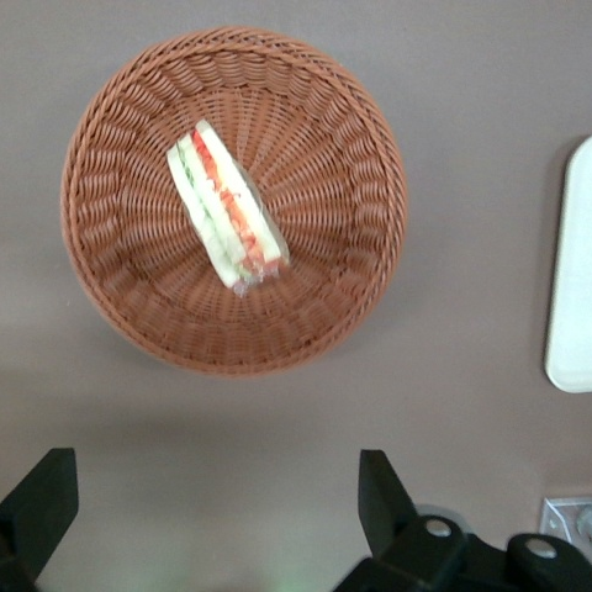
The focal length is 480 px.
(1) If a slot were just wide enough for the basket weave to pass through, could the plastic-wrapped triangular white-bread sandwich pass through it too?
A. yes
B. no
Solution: A
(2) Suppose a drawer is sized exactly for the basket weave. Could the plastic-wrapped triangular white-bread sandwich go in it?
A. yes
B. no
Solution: A
